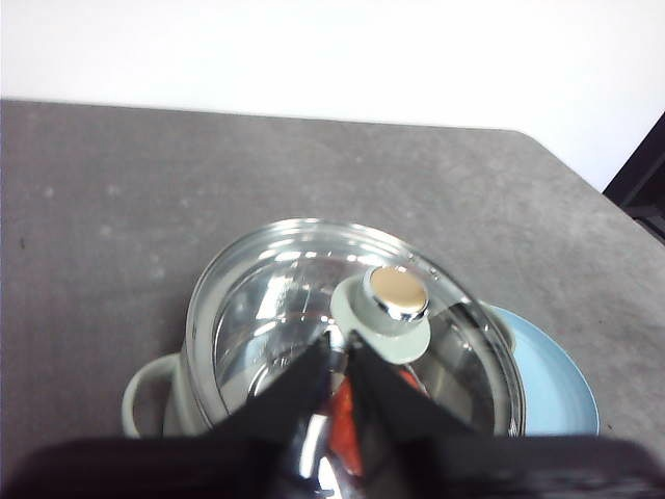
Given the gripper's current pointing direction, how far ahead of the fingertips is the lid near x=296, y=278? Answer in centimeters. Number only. 25.2
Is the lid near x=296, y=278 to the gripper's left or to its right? left
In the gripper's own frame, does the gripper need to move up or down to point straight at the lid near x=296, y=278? down
